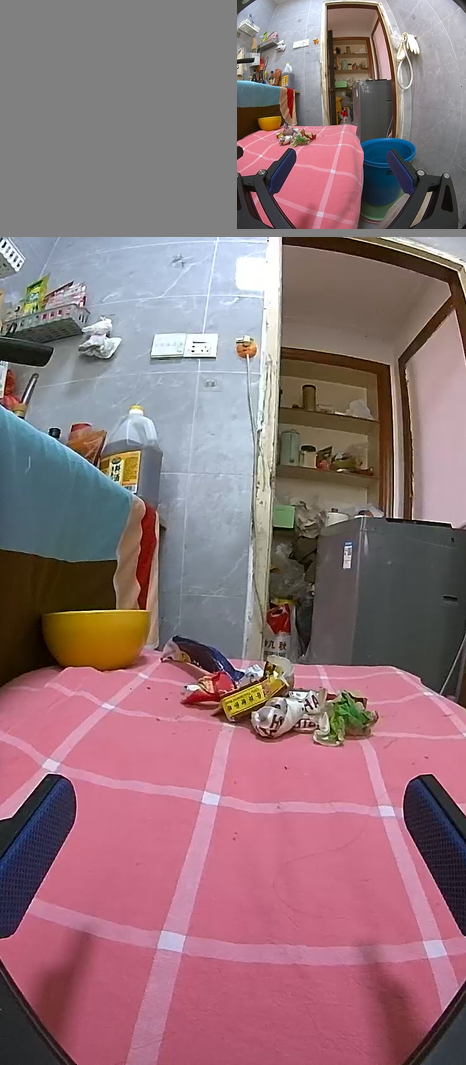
What is the distance between the camera and the grey appliance at (373, 107)? Tell me briefly.
=> The z-distance from the camera to the grey appliance at (373, 107) is 1347 mm.
What is the distance between the camera and the spot at (304, 78)? Tell me briefly.
=> The z-distance from the camera to the spot at (304, 78) is 887 mm.
What is the distance between the camera and the spot at (290, 112)? Tell me briefly.
=> The z-distance from the camera to the spot at (290, 112) is 711 mm.
